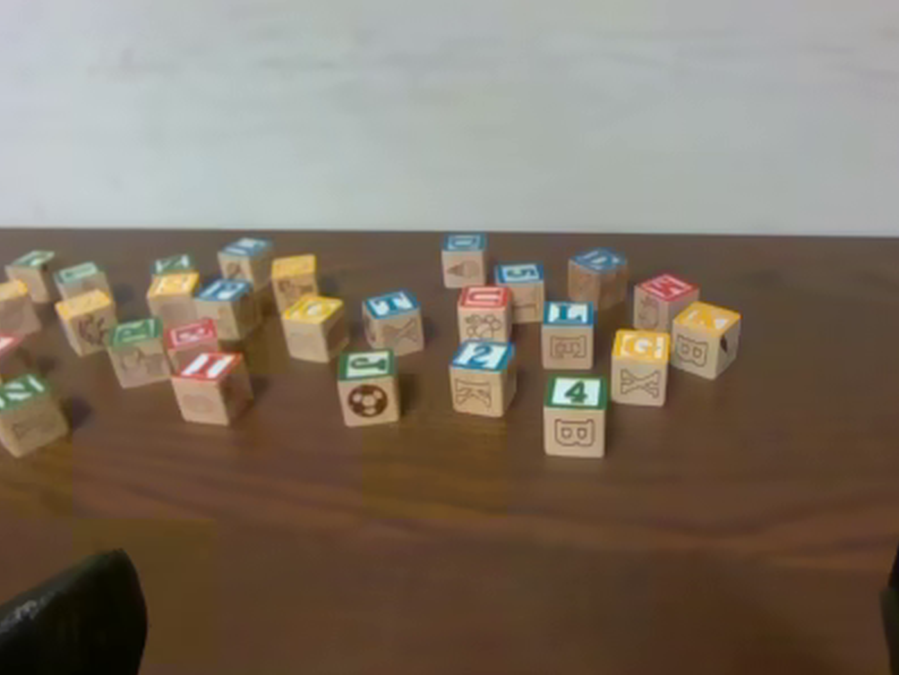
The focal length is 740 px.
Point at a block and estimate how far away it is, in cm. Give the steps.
Pixel: (705, 325)
Endpoints: (703, 374), (708, 304)
Apparent size = sqrt((708 - 703)^2 + (374 - 304)^2) = 70 px
Physical size: about 4.1 cm
Depth = focal length * physical size / apparent size = 740 * 4.1 / 70 = 43.3 cm
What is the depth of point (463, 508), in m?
0.349
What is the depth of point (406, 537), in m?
0.333
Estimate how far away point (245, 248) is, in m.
0.549
